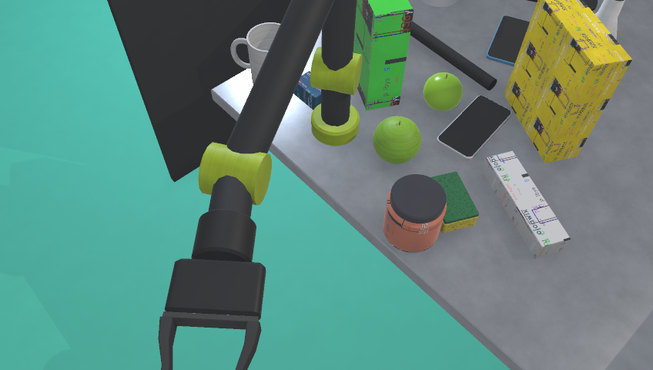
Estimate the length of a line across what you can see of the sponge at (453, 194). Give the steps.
Actual span ≈ 9.2 cm
Edges: (448, 173), (461, 228)
Apparent span = √((461 - 448)² + (228 - 173)²) = 57 px
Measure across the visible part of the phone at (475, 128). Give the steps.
Actual span ≈ 7.1 cm
Edges: (460, 114), (488, 140)
Apparent span = √((488 - 460)² + (140 - 114)²) = 38 px
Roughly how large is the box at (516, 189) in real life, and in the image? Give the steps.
Actual span ≈ 18.2 cm
Edges: (495, 155), (554, 252)
Apparent span = √((554 - 495)² + (252 - 155)²) = 114 px
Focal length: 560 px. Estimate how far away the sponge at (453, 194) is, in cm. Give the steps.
Distance = focal length × actual span / apparent span = 560 × 9.2 / 57 = 90.4 cm
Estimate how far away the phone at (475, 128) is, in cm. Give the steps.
Distance = focal length × actual span / apparent span = 560 × 7.1 / 38 = 104.6 cm
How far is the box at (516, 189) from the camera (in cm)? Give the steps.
Distance = focal length × actual span / apparent span = 560 × 18.2 / 114 = 89.4 cm
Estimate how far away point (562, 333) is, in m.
0.783
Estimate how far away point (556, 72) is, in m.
0.880
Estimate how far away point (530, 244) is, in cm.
85.6
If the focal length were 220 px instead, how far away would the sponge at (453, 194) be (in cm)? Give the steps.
Distance = focal length × actual span / apparent span = 220 × 9.2 / 57 = 35.5 cm
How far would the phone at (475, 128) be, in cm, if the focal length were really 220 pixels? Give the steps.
Distance = focal length × actual span / apparent span = 220 × 7.1 / 38 = 41.1 cm
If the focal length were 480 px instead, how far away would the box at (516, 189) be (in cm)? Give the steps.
Distance = focal length × actual span / apparent span = 480 × 18.2 / 114 = 76.6 cm
